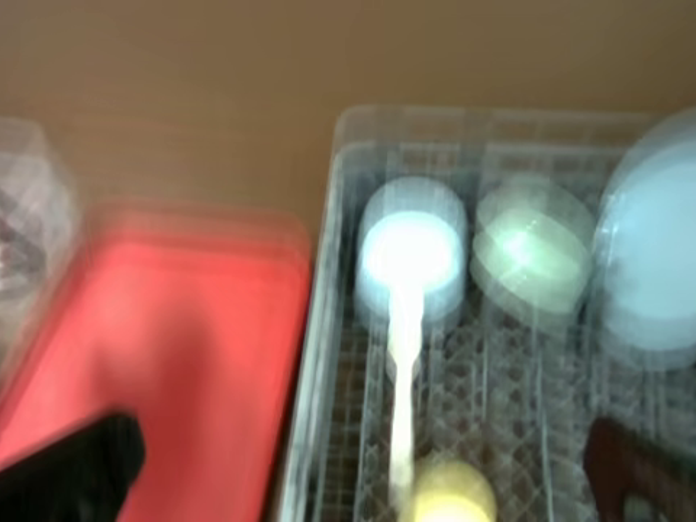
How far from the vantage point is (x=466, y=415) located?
1.488 feet

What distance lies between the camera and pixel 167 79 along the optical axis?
0.65 m

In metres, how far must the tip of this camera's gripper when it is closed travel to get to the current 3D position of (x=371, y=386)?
0.39

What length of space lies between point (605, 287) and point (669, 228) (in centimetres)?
8.6

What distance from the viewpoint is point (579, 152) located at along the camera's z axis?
50.2cm

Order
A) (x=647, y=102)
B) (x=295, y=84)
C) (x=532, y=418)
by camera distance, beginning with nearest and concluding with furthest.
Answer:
(x=532, y=418), (x=647, y=102), (x=295, y=84)

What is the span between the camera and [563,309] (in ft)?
1.42

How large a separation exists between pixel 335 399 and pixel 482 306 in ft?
0.60

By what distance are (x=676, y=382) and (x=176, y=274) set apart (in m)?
0.56

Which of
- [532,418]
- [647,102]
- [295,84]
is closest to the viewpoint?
[532,418]

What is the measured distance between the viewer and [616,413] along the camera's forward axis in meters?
0.44

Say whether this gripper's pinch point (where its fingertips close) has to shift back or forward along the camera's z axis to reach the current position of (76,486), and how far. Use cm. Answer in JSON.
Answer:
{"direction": "back", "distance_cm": 1.9}

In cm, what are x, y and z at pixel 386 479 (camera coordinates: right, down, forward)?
(3.6, 20.2, 43.4)

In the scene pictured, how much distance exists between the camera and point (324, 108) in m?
0.63

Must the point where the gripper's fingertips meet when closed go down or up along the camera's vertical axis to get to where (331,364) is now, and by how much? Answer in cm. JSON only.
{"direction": "down", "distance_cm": 6.7}

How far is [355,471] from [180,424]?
18.6cm

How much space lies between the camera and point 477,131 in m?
0.60

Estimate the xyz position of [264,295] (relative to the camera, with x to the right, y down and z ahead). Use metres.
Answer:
(-0.097, 0.040, 0.551)

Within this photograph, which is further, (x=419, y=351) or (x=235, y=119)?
(x=235, y=119)

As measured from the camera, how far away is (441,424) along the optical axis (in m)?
0.45

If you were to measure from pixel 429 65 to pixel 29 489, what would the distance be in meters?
0.56

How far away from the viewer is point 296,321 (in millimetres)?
530

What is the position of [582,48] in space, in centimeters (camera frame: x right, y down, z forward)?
(24.6, -22.3, 48.4)

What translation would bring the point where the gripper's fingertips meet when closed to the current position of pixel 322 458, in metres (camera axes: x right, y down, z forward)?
(-0.025, 0.148, 0.340)

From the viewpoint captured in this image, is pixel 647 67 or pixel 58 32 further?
pixel 58 32

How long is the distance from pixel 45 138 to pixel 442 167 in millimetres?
609
